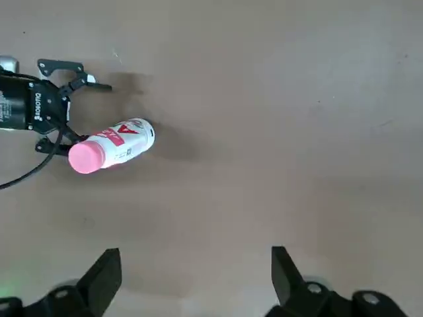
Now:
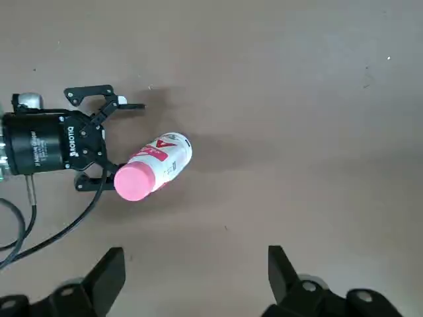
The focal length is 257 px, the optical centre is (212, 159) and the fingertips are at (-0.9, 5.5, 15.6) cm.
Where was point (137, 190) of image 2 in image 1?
[87, 165]
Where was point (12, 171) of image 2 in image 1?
out of view
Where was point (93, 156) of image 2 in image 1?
[56, 123]
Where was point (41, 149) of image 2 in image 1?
[6, 107]
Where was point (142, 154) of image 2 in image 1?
[101, 135]
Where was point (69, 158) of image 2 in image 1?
[32, 121]
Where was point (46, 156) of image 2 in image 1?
[10, 114]
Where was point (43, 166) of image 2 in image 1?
[6, 123]
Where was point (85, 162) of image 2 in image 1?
[48, 127]
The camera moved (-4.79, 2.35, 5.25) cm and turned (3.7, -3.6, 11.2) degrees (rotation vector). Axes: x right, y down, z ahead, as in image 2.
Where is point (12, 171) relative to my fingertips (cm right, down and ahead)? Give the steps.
Same point in image 1: out of view, so can't triangulate
Estimated depth ≈ 29.3 cm
Right of the camera ≈ -23.1 cm
Down from the camera ≈ 1.4 cm
From the fingertips = (right, down, depth) - fingertips = (-23.1, 1.4, 29.3) - (-0.9, 5.5, 15.6) = (-22.2, -4.1, 13.7) cm
Would the fingertips close on that exact spot? no
